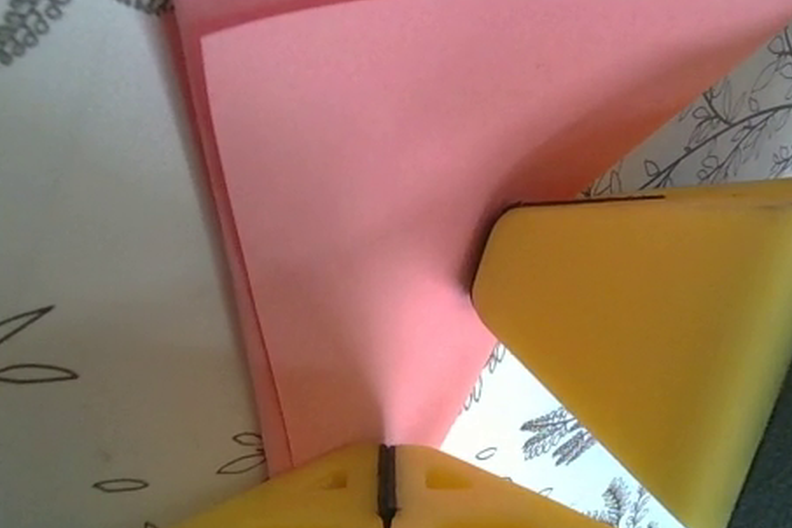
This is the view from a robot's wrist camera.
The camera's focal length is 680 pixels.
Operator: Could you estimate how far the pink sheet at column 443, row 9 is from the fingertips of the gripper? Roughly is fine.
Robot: roughly 6 cm
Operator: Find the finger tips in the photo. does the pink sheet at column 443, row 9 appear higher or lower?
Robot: higher
